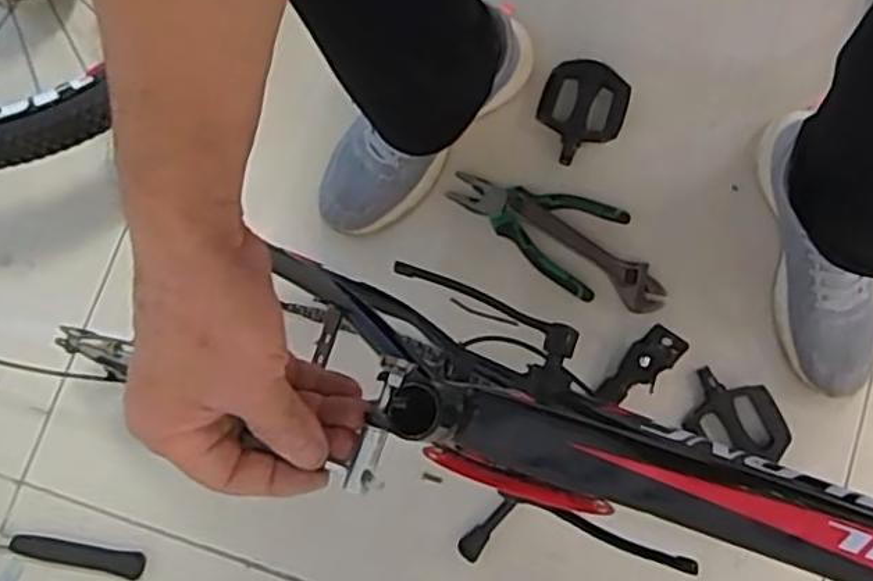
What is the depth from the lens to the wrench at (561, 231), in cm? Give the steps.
Edges: (517, 189), (661, 308)
Actual size across the view ~ 19.6 cm
Size in the image = sqrt((661 - 517)**2 + (308 - 189)**2) = 187 px
Focal length ~ 780 px
Distance from the camera = focal length * actual size / size in the image = 780 * 19.6 / 187 = 81.8 cm
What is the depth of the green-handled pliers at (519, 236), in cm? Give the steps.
Edges: (456, 174), (591, 301)
Actual size across the view ~ 19.5 cm
Size in the image = sqrt((591 - 456)**2 + (301 - 174)**2) = 185 px
Distance from the camera = focal length * actual size / size in the image = 780 * 19.5 / 185 = 82.2 cm
